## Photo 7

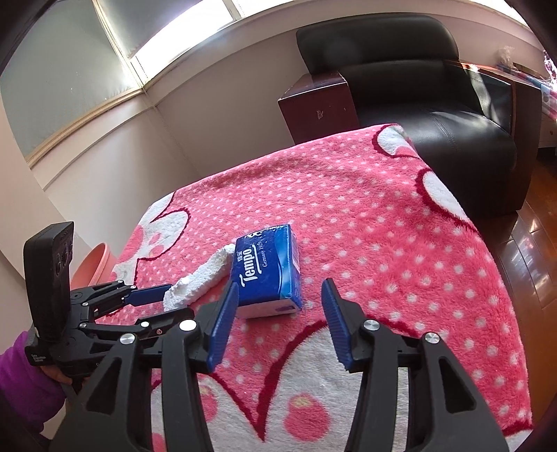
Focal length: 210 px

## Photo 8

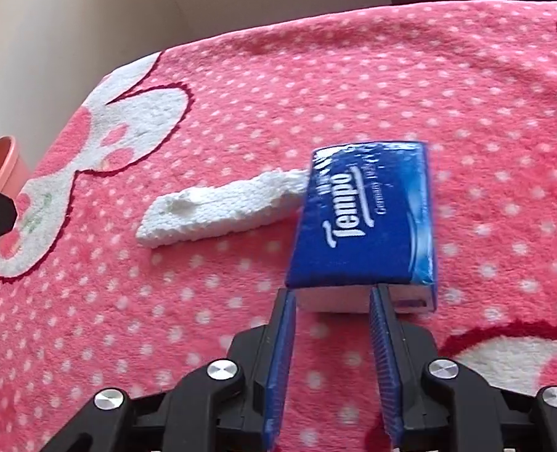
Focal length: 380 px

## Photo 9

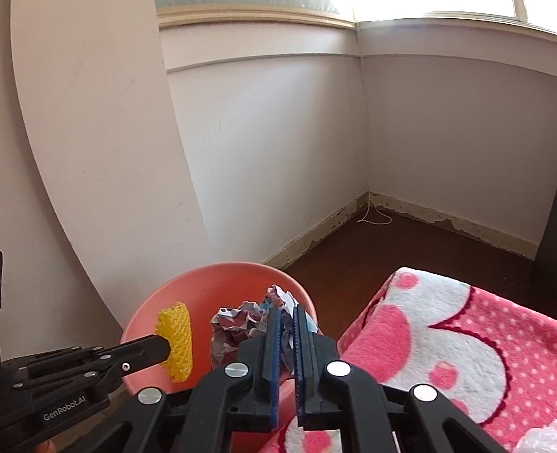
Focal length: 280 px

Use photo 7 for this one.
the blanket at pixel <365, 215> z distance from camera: 189 millimeters.
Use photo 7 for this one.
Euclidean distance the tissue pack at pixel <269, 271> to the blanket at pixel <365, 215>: 105 millimeters.
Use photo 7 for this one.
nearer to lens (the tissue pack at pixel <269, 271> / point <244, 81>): The tissue pack at pixel <269, 271>.
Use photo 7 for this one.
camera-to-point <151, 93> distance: 1020 millimeters.
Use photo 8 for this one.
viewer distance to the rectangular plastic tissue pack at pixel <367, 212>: 140 millimeters.
